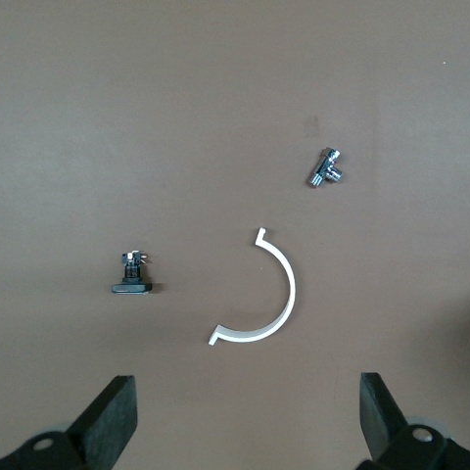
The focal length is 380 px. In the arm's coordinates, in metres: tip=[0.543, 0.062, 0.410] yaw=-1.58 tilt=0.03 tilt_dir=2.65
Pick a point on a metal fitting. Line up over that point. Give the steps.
Metal fitting: pixel (324, 170)
Going straight down, the gripper lands at: (271, 250)
Gap right in the picture ≈ 0.080 m
Gap up in the picture ≈ 0.115 m
Picture right, in the arm's axes = (cos(yaw), sin(yaw)) = (cos(-1.58), sin(-1.58)) = (-0.009, -1.000)
Picture up, in the arm's axes = (-sin(yaw), cos(yaw)) = (1.000, -0.009)
Move = gap right × picture right + gap up × picture up = 0.080 × (-0.009, -1.000) + 0.115 × (1.000, -0.009) = (0.114, -0.081) m
New position = tip + move = (0.543, 0.062) + (0.114, -0.081) = (0.657, -0.019) m
Length of the move = √(0.114² + (-0.081)²) = 0.140 m
Lined up before the move (within 0.02 m)? 0.140 ≥ 0.02, so no
